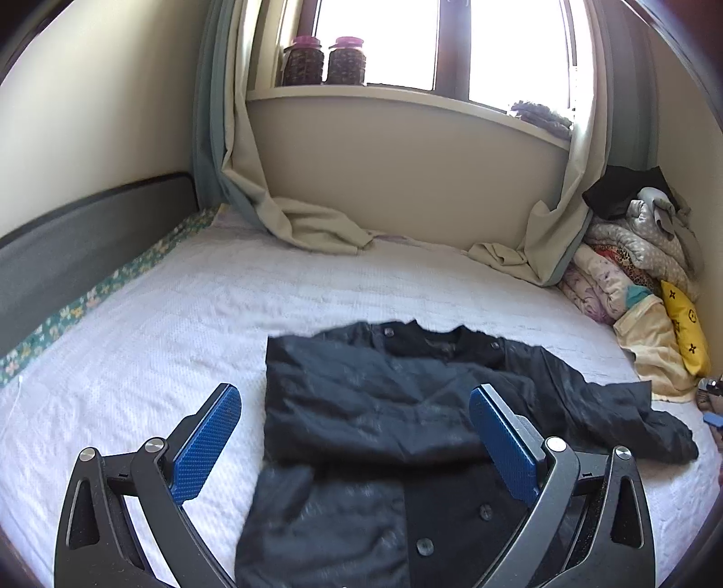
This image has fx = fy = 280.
which one closer to camera, the sill at x=361, y=94 or the dark buttoned jacket at x=384, y=407?
Answer:
the dark buttoned jacket
Find the distance between the white bed at x=190, y=316 and the camera.
Answer:
468 millimetres
Which is the far one, the point at x=467, y=487 or the point at x=573, y=215?
Answer:
the point at x=573, y=215
For this image, determine the depth of the point at x=208, y=262.
Answer:
665 millimetres
Say the depth of the point at x=207, y=282.
Answer:
583 millimetres
How far does the point at x=207, y=444 lie from the point of view of this shot?
Answer:
80 millimetres
Find the depth of the point at x=416, y=226.
Answer:
937 millimetres
